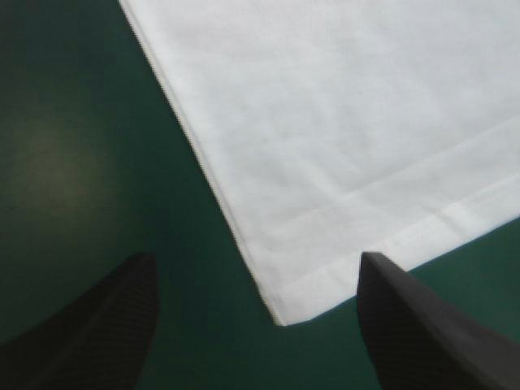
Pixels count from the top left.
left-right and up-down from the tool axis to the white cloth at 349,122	right by 2 inches, then up by 1 inch
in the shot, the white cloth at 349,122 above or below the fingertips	above
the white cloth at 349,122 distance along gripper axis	4 inches
